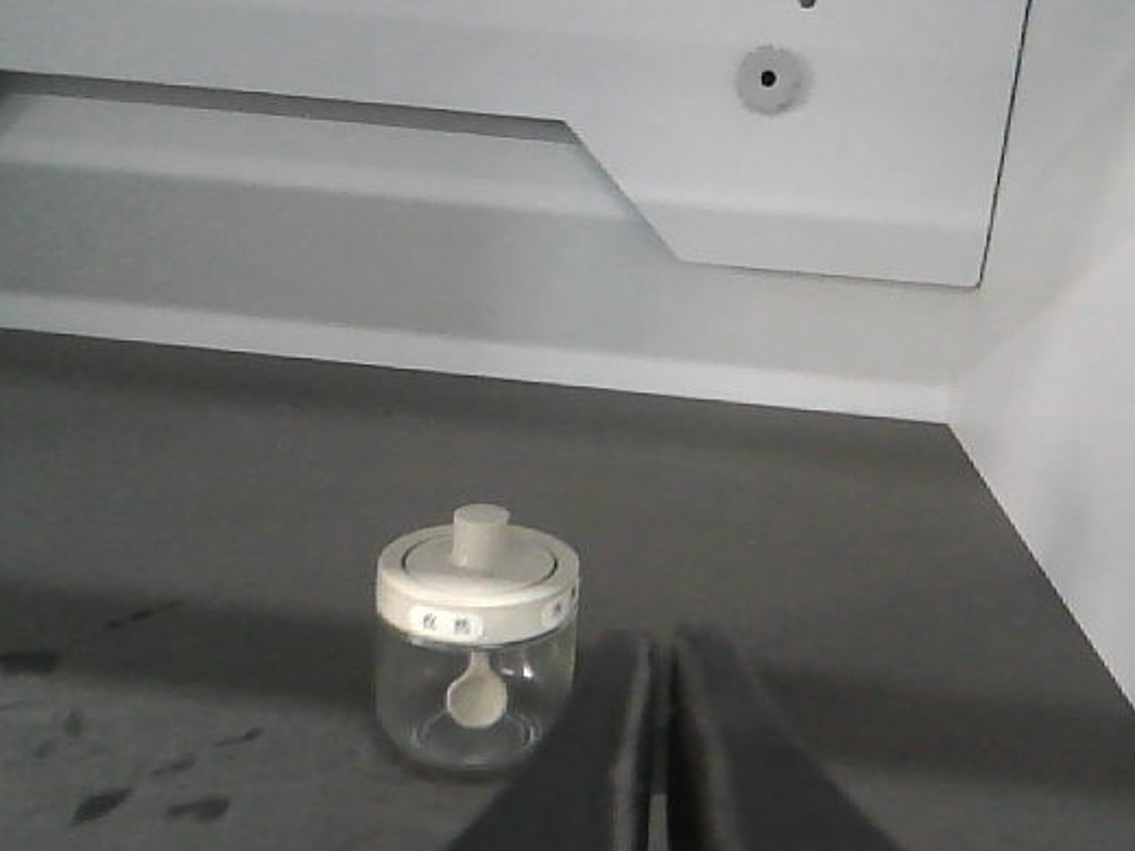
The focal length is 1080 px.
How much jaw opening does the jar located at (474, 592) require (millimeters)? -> roughly 75 mm
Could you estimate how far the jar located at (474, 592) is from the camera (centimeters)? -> roughly 40.6 cm
